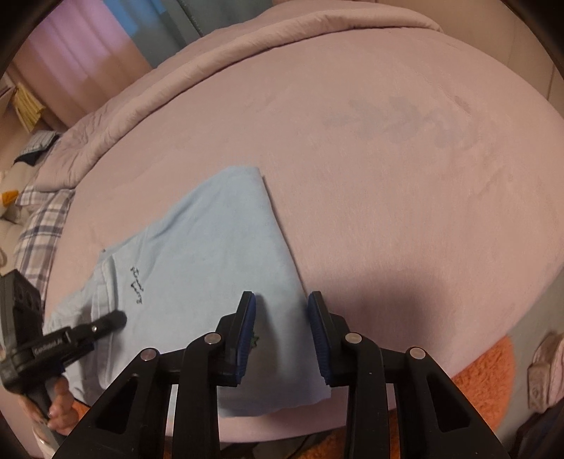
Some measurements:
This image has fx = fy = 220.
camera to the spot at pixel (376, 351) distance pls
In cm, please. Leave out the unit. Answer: 6.7
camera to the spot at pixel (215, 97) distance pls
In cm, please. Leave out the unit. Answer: 34.6
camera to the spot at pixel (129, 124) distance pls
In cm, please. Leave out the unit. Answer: 50.6
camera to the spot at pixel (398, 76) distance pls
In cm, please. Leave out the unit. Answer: 21.0
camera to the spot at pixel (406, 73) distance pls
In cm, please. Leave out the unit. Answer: 21.0
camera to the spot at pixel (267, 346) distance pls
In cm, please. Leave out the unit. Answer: 11.7
